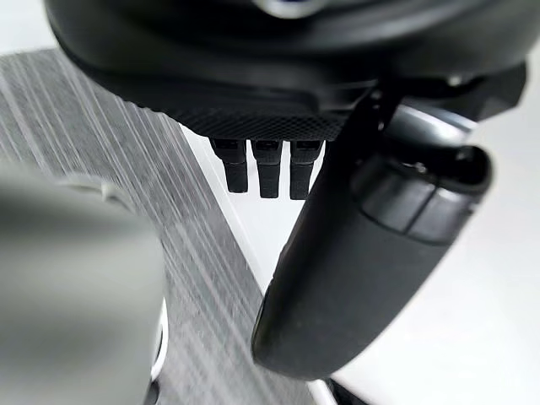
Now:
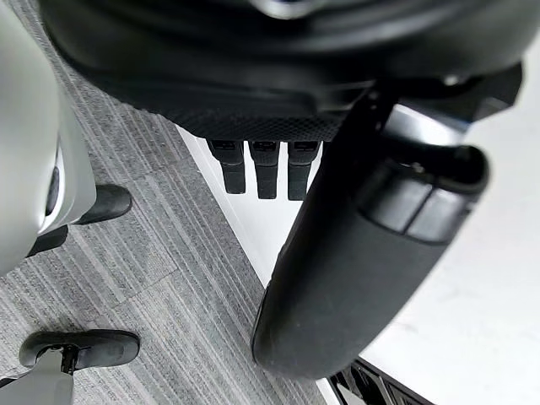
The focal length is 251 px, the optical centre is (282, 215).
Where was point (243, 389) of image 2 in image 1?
out of view
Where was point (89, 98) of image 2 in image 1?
[132, 155]
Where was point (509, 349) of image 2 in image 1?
out of view
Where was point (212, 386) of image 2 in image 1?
out of view
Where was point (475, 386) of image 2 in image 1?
out of view
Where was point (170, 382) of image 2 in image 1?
out of view
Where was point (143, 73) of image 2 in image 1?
on the gripper
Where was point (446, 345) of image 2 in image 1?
out of view
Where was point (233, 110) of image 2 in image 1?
on the gripper
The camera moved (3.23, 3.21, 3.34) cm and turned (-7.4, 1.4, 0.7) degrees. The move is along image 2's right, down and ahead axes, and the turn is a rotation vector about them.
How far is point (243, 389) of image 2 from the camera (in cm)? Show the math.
Match in image 1: out of view, so can't triangulate
Depth ≈ 63.0 cm
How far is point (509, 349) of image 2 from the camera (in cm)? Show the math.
Match in image 1: out of view, so can't triangulate
Depth ≈ 15.3 cm
